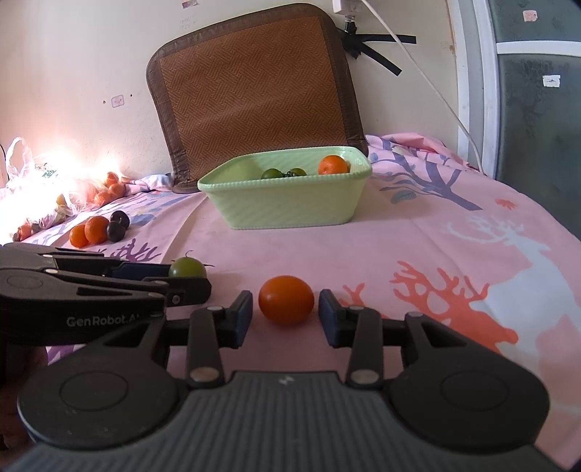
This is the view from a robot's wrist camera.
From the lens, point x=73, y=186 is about 16 in away.
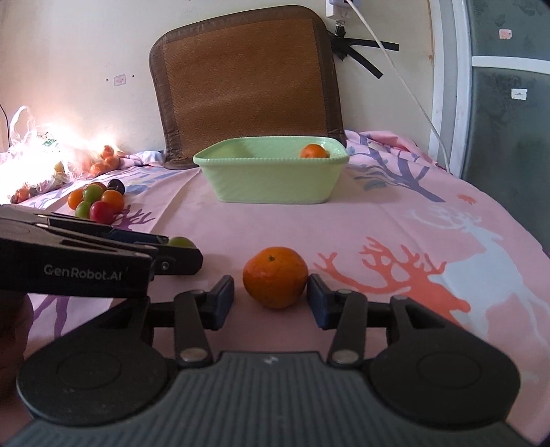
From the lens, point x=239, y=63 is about 18 in away.
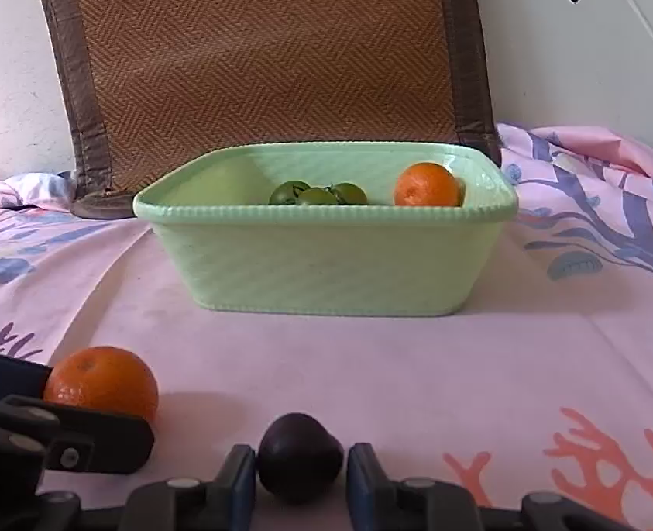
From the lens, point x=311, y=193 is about 13 in away.
